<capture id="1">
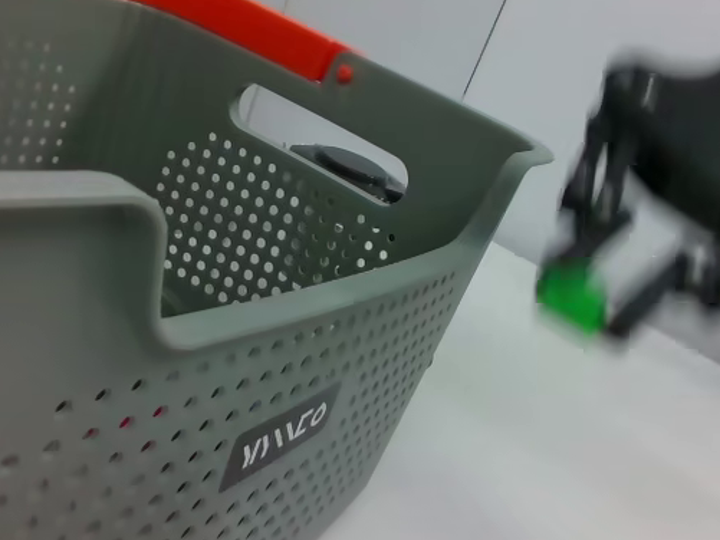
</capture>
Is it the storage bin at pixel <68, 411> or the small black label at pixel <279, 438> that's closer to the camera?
storage bin
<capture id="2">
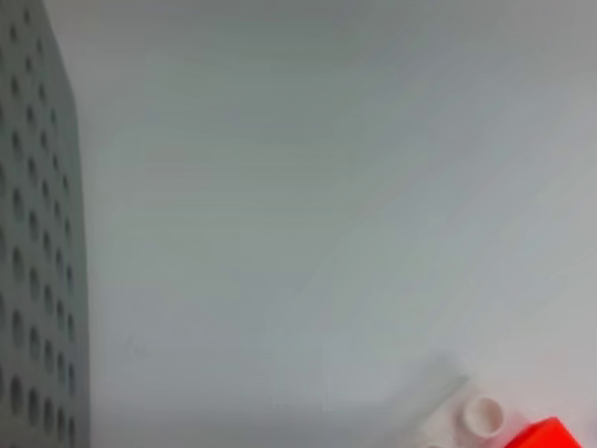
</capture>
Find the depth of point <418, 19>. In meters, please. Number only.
0.240
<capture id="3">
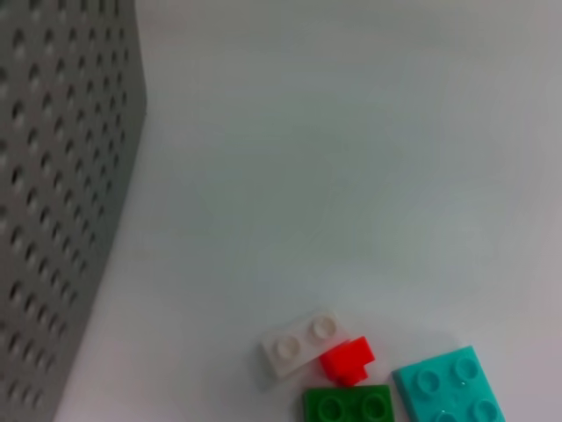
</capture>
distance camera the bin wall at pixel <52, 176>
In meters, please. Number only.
0.133
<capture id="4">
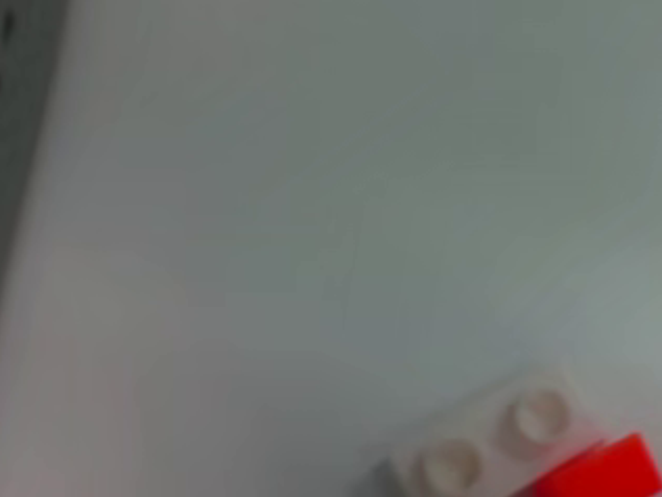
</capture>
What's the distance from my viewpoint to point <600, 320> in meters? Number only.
0.207
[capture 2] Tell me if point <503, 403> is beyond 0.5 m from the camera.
nope
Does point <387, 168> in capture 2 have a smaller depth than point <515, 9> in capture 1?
yep
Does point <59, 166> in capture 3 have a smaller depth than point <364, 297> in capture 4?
yep
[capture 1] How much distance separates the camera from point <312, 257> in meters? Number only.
0.461
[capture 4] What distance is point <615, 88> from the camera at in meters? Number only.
0.219
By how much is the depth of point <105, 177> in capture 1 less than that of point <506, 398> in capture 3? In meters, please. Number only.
0.056
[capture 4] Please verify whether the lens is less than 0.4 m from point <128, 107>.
yep
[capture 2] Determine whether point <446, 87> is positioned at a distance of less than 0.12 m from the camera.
nope
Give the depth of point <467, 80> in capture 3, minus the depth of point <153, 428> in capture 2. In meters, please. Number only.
0.065
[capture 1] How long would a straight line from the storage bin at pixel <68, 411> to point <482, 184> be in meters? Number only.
0.269
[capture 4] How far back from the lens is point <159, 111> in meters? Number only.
0.218
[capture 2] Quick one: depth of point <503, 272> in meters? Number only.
0.217
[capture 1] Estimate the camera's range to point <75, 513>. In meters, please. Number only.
0.196
